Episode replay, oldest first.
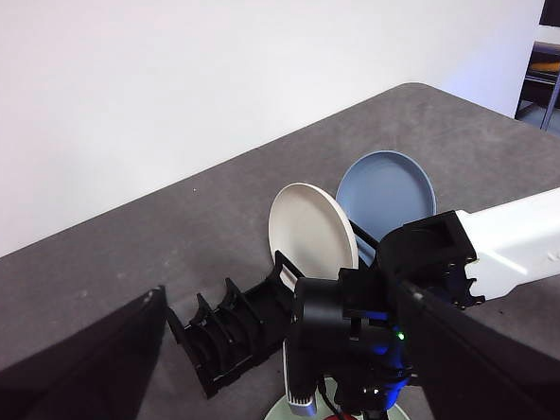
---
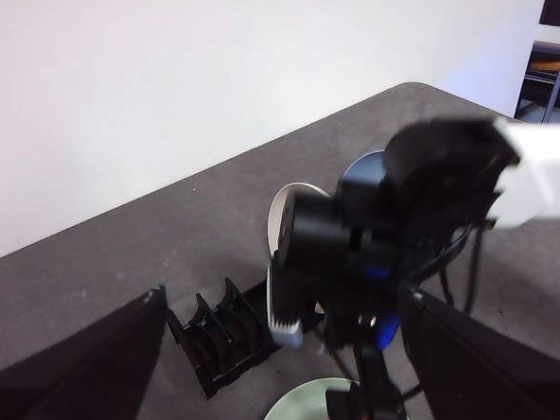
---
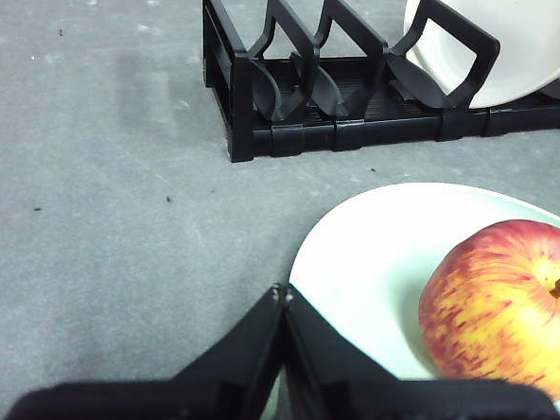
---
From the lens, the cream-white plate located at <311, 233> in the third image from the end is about 26.3 in away.
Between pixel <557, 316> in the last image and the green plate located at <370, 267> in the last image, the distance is 3.9 in.
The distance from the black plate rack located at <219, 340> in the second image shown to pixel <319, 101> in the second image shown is 27.4 in.
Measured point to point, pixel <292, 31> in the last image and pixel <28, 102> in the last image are 8.0 in apart.
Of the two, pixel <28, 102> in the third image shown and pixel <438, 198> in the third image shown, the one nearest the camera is pixel <438, 198> in the third image shown.
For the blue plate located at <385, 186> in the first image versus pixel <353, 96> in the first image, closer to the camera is the blue plate located at <385, 186> in the first image.
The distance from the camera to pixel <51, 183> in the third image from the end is 32.7 in.
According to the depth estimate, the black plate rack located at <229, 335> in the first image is 24.9 in from the camera.
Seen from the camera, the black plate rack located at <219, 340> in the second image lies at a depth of 24.8 in.
